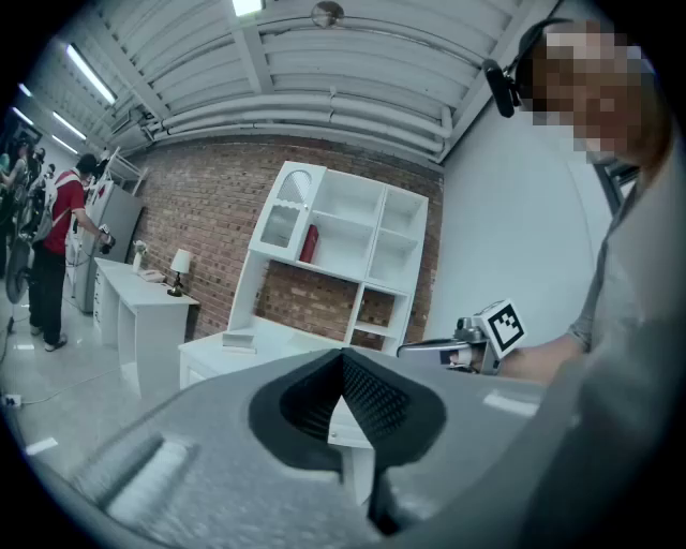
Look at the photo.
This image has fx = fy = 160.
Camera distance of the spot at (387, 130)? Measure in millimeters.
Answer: 1066 mm
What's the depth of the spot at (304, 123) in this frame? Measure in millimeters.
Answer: 1196 mm
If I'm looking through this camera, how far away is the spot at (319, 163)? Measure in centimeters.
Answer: 131.3 cm
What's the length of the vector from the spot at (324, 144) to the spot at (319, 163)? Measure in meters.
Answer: 0.270 m
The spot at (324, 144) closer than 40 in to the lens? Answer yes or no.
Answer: no
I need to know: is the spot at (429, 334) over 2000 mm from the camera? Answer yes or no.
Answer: no
